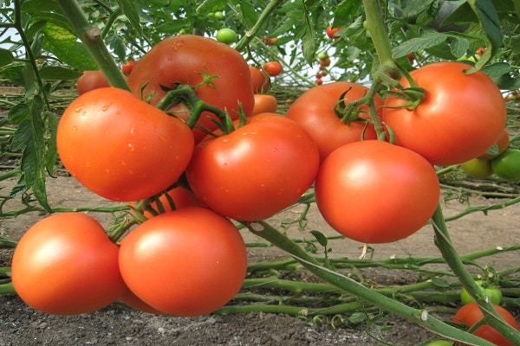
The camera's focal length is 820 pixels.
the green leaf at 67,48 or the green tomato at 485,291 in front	green leaf
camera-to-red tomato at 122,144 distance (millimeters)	507
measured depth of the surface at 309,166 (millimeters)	549
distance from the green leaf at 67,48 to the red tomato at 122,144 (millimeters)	228
